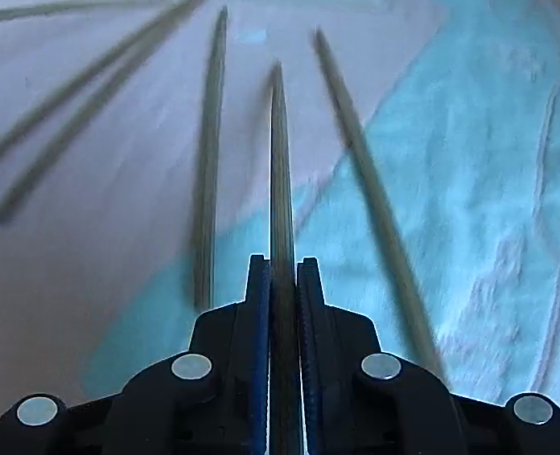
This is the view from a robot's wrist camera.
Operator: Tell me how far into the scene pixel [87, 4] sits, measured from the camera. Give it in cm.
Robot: roughly 35.1 cm
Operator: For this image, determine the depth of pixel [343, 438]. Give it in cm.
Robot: roughly 6.8 cm
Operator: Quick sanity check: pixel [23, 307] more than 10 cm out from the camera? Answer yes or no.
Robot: yes
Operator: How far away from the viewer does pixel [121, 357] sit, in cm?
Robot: roughly 16.6 cm
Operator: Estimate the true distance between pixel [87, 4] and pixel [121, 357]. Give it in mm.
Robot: roughly 309 mm
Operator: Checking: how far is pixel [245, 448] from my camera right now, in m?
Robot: roughly 0.066 m
